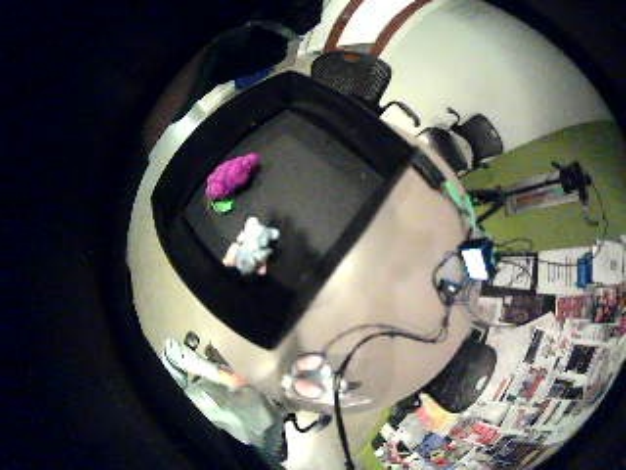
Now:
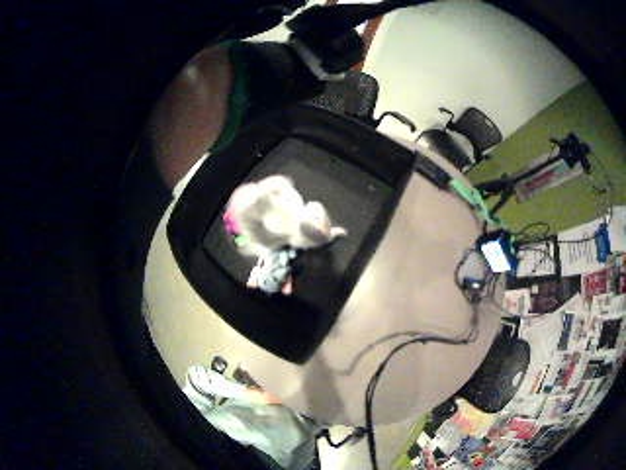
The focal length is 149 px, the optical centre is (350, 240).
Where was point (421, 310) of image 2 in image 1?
[395, 305]
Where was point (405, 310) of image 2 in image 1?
[380, 303]
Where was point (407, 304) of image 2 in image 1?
[382, 298]
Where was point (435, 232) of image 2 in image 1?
[420, 230]
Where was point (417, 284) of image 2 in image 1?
[394, 280]
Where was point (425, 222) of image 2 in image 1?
[412, 219]
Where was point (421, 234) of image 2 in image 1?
[406, 230]
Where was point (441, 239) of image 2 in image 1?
[424, 239]
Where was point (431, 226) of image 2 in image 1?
[417, 224]
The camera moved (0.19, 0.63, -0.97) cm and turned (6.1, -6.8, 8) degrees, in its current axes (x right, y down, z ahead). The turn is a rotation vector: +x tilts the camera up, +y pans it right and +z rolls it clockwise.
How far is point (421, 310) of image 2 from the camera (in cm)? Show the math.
Match in image 1: (395, 305)
Lens distortion: too large to triangulate
Estimated depth ≈ 31.3 cm
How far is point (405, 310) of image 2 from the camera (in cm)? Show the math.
Match in image 1: (380, 303)
Lens distortion: too large to triangulate
Estimated depth ≈ 30.8 cm
